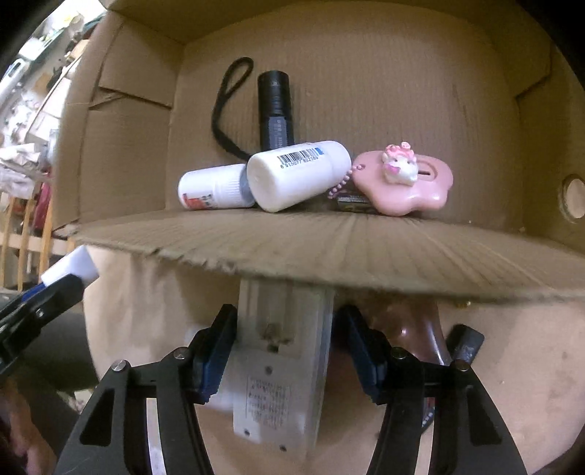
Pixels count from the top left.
I need the depth offset of pixel (207, 126) relative to pixel (257, 314), please. Give it in millimetres. Leave out the unit.
37
I need the depth offset of pixel (165, 317) relative to pixel (292, 346), please. Give it in millimetres. Leave out the unit.
51
checking depth order, pixel (279, 69) or pixel (116, 337) nearer the camera?
pixel (279, 69)
Distance between pixel (292, 346) and pixel (165, 317) please
Give it in millimetres. Leave out the unit.
106
